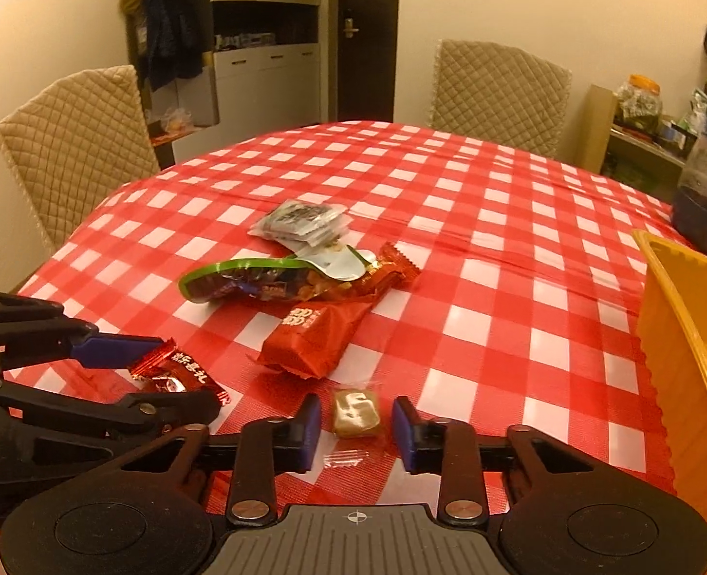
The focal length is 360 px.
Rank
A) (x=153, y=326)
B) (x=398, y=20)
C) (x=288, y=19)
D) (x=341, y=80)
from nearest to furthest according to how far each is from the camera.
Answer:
(x=153, y=326)
(x=398, y=20)
(x=288, y=19)
(x=341, y=80)

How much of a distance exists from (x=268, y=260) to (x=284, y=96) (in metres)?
2.754

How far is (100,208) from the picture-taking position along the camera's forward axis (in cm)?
38.3

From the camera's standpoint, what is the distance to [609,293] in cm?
24.2

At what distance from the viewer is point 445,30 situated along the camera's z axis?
106.9 centimetres

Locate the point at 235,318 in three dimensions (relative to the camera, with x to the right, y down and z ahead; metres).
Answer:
(-0.073, 0.019, 0.218)

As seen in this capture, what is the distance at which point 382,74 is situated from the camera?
8.754 ft

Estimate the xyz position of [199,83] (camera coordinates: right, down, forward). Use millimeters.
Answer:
(-940, -1277, 1853)

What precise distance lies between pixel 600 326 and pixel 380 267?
0.163 metres

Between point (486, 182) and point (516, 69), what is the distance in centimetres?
80.6

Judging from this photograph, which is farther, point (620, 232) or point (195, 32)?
point (195, 32)

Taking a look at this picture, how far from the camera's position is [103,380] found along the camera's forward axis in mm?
174

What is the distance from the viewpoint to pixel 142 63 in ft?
5.292

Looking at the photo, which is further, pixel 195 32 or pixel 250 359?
pixel 195 32

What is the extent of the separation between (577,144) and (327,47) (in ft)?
7.892

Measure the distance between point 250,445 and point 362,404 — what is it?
8.5cm

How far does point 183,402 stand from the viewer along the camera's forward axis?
139 mm

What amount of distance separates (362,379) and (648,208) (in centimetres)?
52.2

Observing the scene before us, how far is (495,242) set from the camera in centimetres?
29.1

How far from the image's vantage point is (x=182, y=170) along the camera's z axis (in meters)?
0.424

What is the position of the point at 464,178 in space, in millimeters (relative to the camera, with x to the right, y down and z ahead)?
(131, -131, 405)

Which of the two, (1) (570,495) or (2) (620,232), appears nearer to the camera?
(1) (570,495)

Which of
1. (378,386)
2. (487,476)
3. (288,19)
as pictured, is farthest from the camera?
(288,19)
